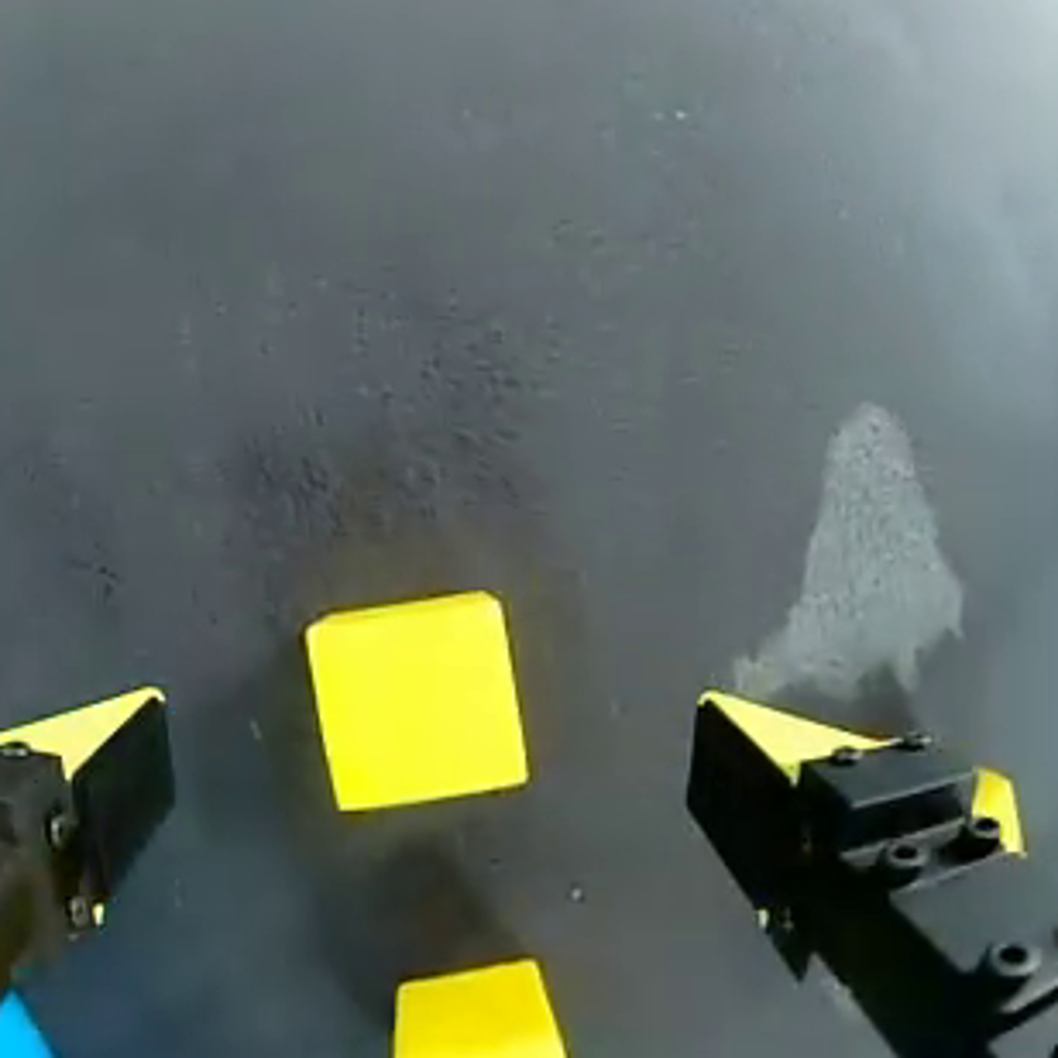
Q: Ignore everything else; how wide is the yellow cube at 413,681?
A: 30 millimetres.
